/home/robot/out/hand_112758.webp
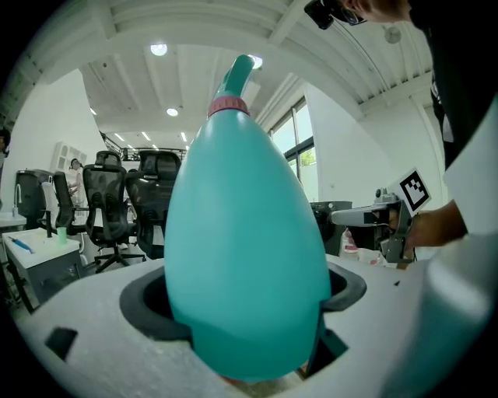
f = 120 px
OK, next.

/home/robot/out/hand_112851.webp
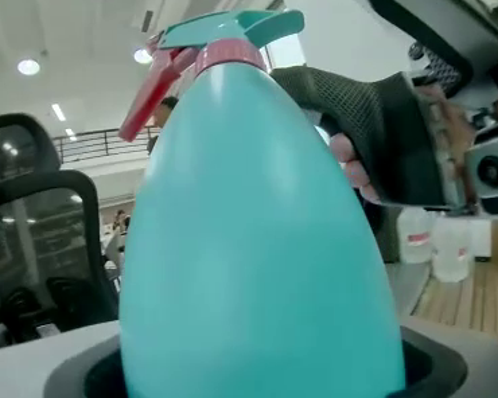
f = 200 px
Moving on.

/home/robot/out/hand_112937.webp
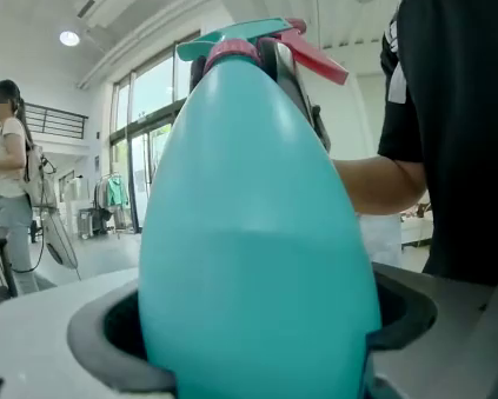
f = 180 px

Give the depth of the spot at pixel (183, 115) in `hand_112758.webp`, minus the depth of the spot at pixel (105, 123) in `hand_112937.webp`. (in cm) 70
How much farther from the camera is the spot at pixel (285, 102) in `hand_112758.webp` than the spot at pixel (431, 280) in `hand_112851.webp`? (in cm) 239
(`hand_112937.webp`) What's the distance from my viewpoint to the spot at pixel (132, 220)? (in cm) 415
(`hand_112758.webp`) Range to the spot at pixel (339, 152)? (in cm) 203
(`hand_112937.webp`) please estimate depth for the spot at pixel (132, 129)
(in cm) 382
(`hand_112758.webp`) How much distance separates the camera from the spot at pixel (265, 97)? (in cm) 379
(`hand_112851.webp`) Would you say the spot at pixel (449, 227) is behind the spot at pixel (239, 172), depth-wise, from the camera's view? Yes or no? Yes.
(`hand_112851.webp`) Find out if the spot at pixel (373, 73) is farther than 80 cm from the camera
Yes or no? Yes.
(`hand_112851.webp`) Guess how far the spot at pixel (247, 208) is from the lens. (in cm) 6
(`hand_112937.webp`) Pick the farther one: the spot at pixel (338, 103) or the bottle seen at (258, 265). spot at pixel (338, 103)
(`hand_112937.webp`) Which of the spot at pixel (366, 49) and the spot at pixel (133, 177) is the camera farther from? spot at pixel (133, 177)
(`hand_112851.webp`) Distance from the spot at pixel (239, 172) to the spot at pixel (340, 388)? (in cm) 7
